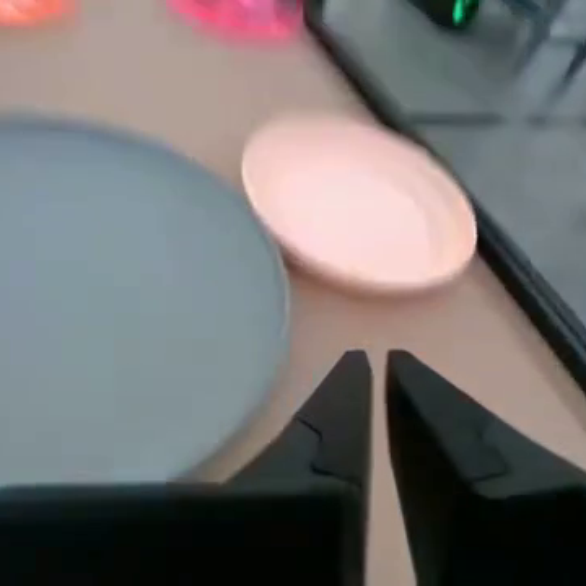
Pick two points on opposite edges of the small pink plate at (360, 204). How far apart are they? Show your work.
Real size ≈ 18.6 cm
Edges: (243, 160), (473, 252)
Size in the image = √((473 − 243)² + (252 − 160)²) = 248 px
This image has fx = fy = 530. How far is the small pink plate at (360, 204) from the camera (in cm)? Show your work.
Depth = focal length × real size / size in the image = 530 × 18.6 / 248 = 39.8 cm
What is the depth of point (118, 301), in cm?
29.1
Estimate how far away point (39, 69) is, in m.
0.403
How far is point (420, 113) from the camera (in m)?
2.435
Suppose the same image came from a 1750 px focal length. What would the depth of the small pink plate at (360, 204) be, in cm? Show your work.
Depth = focal length × real size / size in the image = 1750 × 18.6 / 248 = 131.3 cm
